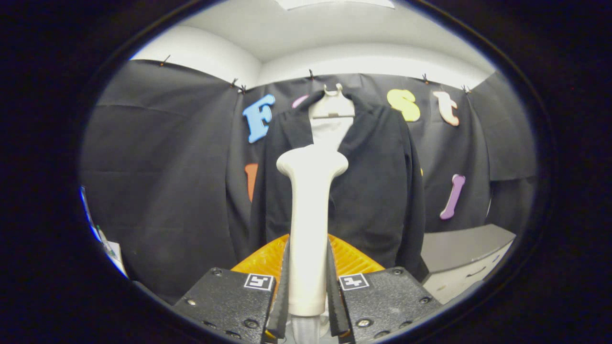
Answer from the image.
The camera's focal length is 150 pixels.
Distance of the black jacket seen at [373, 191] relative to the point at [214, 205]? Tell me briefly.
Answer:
83 centimetres
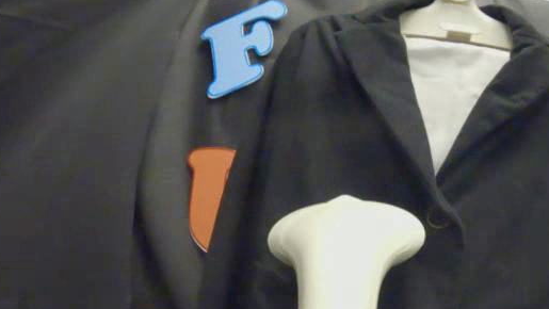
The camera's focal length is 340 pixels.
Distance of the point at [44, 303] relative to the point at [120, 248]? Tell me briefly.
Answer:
25 centimetres
